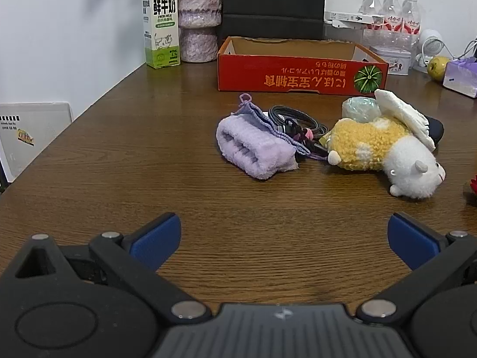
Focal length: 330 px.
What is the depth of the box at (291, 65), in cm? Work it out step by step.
True span ≈ 32.2 cm
Endpoints: (218, 63), (388, 69)
Span in pixels = √((388 - 218)² + (69 - 63)²) = 170 px
Depth = focal length · true span / span in pixels = 330 · 32.2 / 170 = 62.5 cm
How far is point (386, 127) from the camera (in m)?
0.35
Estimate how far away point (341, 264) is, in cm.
24.3
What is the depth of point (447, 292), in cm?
6.1
